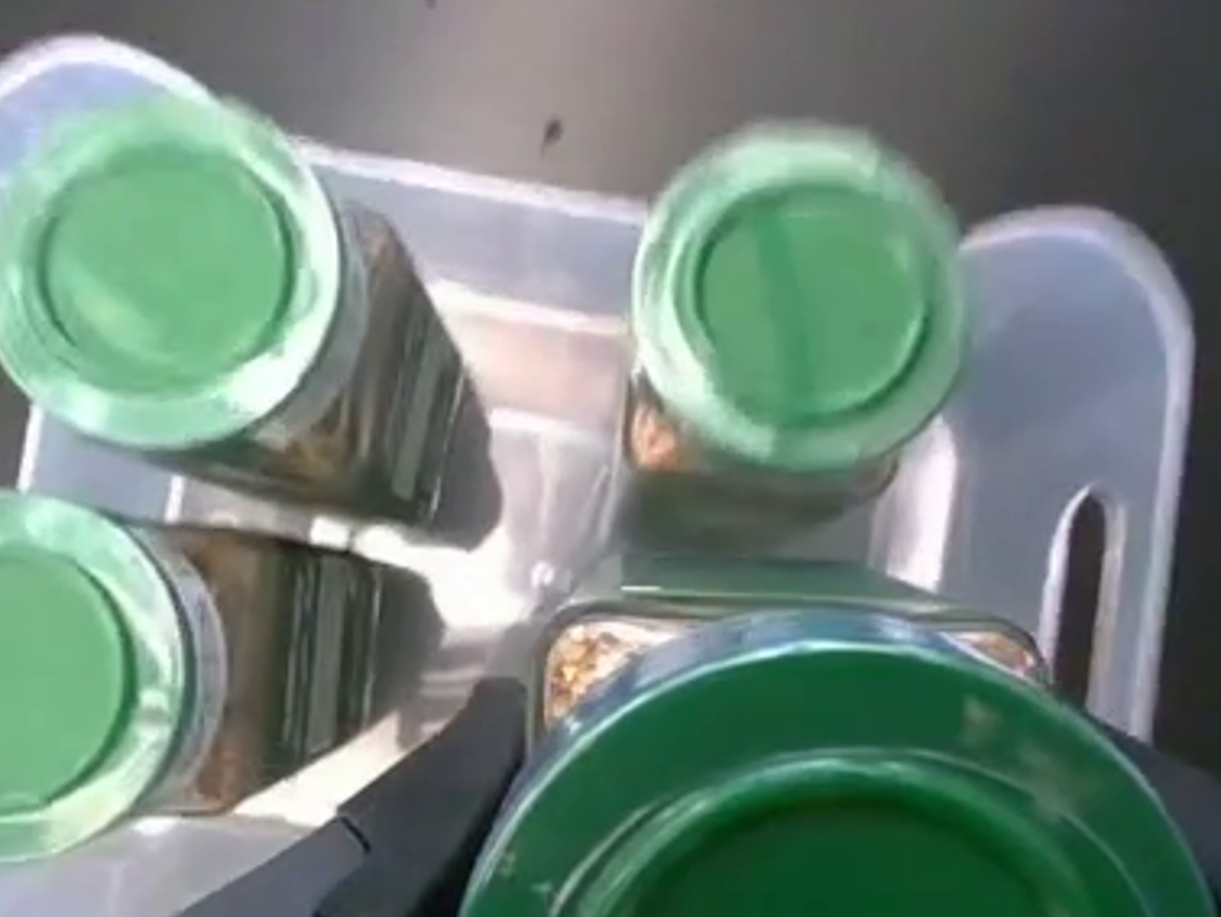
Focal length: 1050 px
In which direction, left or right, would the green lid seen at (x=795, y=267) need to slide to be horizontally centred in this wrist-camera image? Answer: left
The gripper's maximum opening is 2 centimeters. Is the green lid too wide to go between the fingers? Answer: yes
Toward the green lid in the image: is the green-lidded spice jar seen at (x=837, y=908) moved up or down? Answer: up
